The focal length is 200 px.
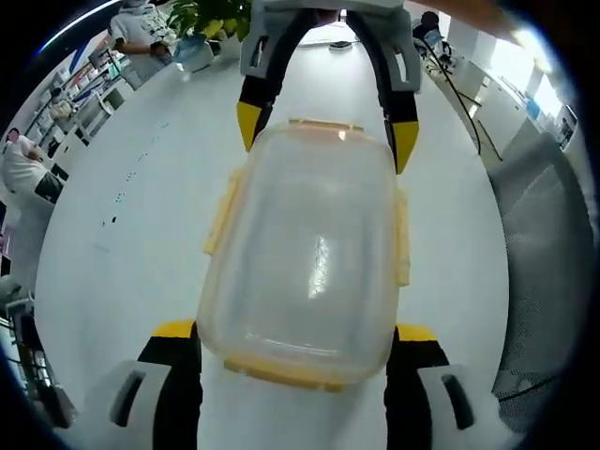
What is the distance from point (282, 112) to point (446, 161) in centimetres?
25.9

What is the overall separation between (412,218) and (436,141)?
6.74 inches

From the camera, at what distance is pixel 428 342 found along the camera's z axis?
7.1 cm

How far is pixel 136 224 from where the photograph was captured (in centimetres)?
20.5

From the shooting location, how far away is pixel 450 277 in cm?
15.7

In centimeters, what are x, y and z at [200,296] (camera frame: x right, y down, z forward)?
(-9.3, 6.2, 16.7)

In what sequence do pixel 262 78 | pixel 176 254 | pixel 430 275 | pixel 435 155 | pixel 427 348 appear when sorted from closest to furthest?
pixel 427 348 < pixel 262 78 < pixel 430 275 < pixel 176 254 < pixel 435 155

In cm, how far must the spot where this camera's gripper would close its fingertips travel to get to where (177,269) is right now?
13.4

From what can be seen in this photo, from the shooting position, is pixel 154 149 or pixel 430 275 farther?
pixel 154 149

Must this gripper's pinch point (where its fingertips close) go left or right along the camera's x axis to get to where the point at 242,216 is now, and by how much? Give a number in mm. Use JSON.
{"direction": "left", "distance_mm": 33}

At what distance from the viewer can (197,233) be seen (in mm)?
193

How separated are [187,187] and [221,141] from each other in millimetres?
84

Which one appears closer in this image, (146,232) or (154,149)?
(146,232)

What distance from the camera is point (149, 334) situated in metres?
0.151

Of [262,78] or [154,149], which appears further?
[154,149]

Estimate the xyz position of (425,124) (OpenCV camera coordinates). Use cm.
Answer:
(21.9, -18.4, 24.8)

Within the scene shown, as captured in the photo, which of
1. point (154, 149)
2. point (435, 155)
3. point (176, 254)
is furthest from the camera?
point (154, 149)

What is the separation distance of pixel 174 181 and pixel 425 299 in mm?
325

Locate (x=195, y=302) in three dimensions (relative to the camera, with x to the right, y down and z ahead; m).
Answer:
(-0.098, 0.068, 0.165)

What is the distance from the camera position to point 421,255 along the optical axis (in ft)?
0.553

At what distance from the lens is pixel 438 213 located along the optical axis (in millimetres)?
185

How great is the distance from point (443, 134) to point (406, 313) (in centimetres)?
30.1

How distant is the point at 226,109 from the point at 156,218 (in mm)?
220

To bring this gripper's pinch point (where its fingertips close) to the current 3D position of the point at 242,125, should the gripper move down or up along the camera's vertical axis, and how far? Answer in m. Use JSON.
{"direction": "up", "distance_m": 0.133}

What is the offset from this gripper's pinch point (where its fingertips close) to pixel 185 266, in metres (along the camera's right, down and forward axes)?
(-0.112, -0.015, 0.055)

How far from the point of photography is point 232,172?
0.725 feet

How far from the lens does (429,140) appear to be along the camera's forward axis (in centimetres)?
23.2
